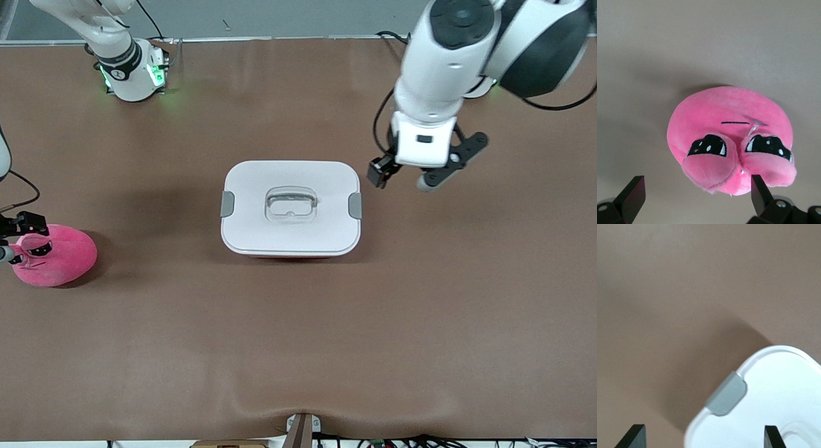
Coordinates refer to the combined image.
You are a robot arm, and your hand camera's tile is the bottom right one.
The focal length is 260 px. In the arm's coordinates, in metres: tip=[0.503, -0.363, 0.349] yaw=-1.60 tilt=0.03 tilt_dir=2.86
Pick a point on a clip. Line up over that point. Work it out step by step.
Clip: pixel (727, 393)
Spot straight below the gripper: (716, 357)
Offset right in the picture ≈ 0.019 m
Offset up in the picture ≈ -0.025 m
Picture right, in the arm's axes = (cos(yaw), sin(yaw)) = (cos(-1.60), sin(-1.60)) = (-0.029, -1.000)
Picture up, in the arm's axes = (-sin(yaw), cos(yaw)) = (1.000, -0.029)
Move = offset right × picture right + offset up × picture up = 0.019 × (-0.029, -1.000) + (-0.025) × (1.000, -0.029) = (-0.026, -0.018) m
Goal = tip + move = (0.503, -0.363) + (-0.026, -0.018) = (0.477, -0.381) m
Distance to move = √((-0.026)² + (-0.018)²) = 0.032 m
Lined up before the move (within 0.02 m)? 0.032 ≥ 0.02, so no
